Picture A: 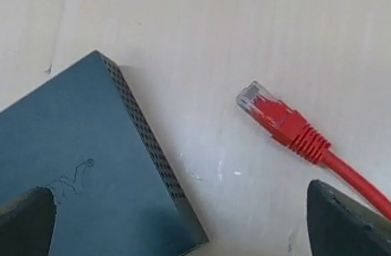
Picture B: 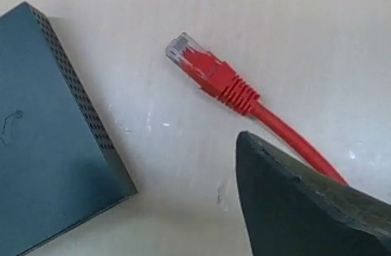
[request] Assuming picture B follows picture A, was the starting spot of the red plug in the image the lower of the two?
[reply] yes
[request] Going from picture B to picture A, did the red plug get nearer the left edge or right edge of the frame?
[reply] right edge
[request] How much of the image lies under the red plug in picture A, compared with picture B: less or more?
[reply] less
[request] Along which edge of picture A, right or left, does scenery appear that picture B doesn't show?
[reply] left
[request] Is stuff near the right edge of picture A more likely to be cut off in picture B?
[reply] no
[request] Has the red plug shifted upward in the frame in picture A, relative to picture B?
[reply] no
